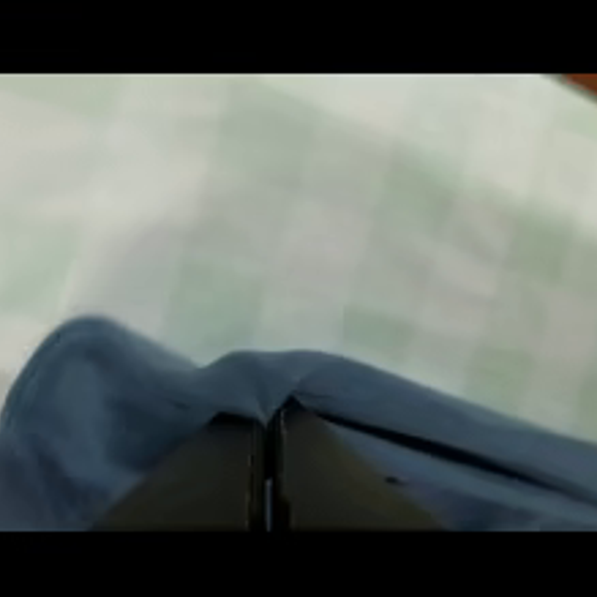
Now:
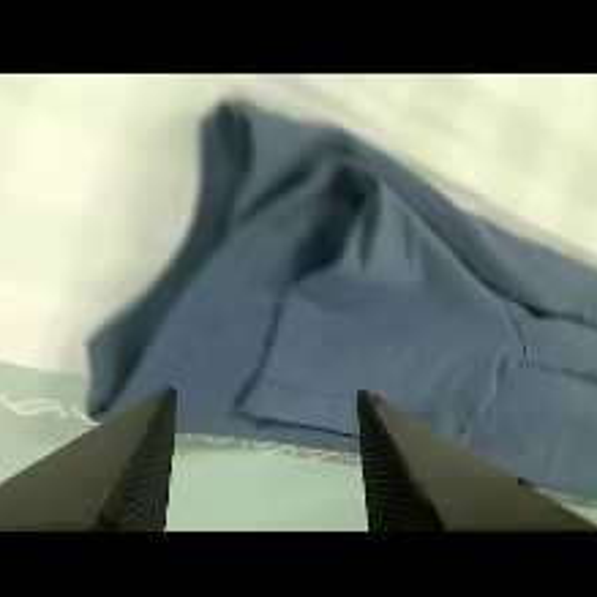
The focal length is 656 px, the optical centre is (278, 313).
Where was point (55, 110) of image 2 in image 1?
out of view
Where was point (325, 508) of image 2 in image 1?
out of view
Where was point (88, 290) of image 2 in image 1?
out of view
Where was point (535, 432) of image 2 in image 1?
out of view
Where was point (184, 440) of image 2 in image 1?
out of view
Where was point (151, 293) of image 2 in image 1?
out of view
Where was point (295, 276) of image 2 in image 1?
out of view
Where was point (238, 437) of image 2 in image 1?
out of view
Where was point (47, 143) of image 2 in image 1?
out of view
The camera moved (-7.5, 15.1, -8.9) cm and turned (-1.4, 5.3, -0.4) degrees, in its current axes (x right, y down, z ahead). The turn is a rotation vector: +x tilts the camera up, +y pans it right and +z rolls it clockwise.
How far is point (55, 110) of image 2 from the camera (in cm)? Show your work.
Same point in image 1: out of view, so can't triangulate
Depth ≈ 29.7 cm
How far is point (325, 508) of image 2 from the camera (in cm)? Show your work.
Same point in image 1: out of view, so can't triangulate
Depth ≈ 40.7 cm
